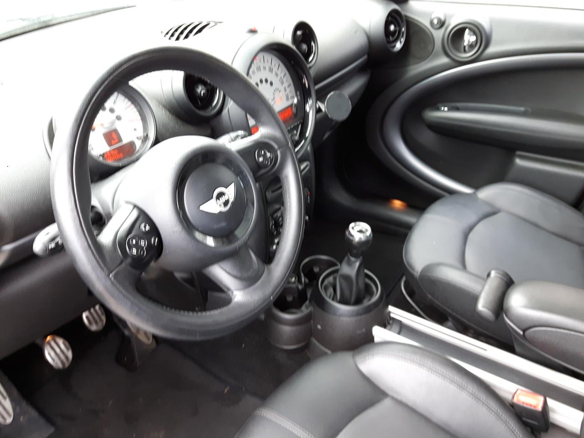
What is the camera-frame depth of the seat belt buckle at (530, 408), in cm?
87.9
